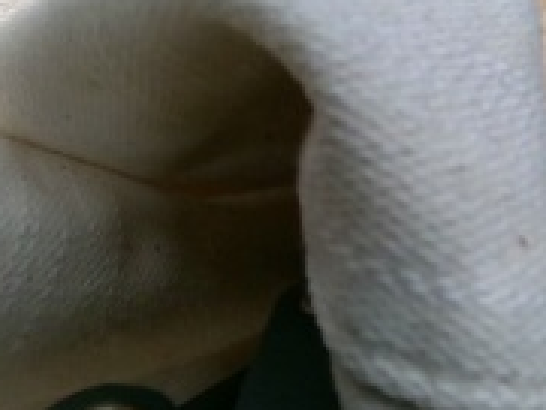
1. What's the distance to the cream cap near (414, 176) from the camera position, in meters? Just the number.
0.055
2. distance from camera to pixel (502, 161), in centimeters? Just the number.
5.7
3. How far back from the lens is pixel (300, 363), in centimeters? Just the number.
7.3
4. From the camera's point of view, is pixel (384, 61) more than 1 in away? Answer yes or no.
Yes.
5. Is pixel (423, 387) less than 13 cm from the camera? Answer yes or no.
Yes.
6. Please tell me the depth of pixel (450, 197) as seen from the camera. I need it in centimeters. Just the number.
5.5
